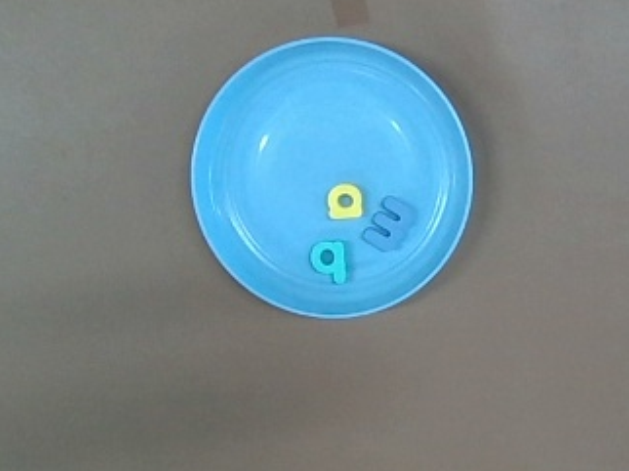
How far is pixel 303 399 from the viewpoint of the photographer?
0.588 m

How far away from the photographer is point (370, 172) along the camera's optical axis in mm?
549

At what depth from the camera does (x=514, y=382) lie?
563 mm

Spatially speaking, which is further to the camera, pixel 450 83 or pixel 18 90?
pixel 18 90

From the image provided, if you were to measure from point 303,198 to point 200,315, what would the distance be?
12.1 cm

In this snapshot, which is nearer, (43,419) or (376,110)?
(376,110)

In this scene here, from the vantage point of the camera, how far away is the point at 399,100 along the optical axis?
534 millimetres

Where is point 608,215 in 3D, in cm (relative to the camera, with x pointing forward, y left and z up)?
(53.4, -21.6, 1.4)

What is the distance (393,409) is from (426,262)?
0.397ft

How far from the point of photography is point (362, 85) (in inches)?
21.20

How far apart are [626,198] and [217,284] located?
310 millimetres

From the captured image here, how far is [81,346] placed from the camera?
60.6 centimetres

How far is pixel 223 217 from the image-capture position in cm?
55.8

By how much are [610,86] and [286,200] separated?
0.249 metres

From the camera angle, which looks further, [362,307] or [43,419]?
[43,419]

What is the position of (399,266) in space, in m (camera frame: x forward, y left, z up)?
(0.551, -0.063, -0.023)

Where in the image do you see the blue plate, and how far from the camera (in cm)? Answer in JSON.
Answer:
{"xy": [284, 126], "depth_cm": 55.2}

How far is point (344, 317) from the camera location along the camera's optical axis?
0.572 meters
